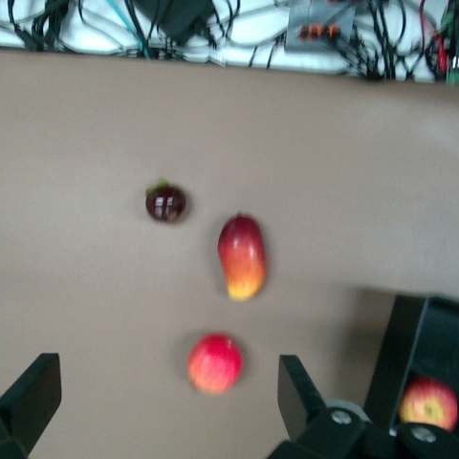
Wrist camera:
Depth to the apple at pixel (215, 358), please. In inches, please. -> 20.0
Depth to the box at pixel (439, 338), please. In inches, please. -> 20.8
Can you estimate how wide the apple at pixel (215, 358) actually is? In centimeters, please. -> 7.5
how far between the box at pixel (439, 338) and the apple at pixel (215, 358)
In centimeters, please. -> 32.6
